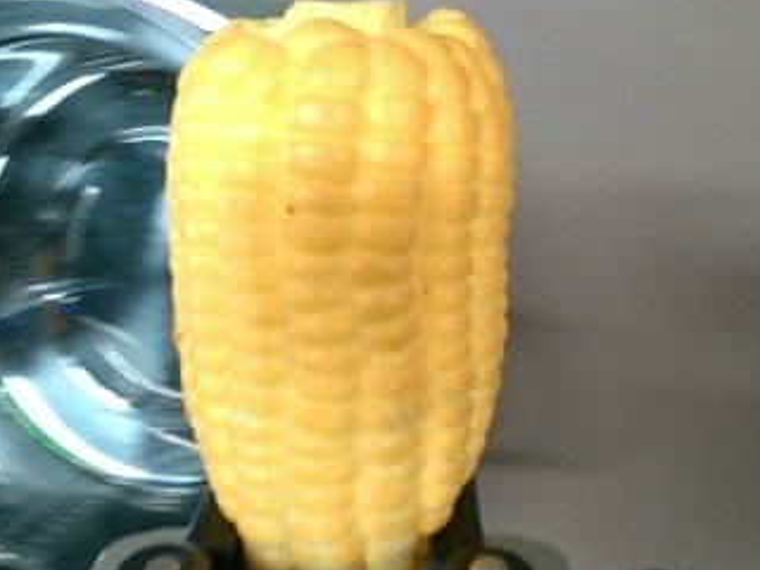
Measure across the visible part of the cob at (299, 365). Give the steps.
Physical span ≈ 4.4 cm
Endpoints: (181, 365), (502, 365)
Apparent span = 502 - 181 = 321 px
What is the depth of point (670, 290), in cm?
40.0
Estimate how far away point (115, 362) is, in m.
0.398
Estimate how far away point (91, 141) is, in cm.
38.6
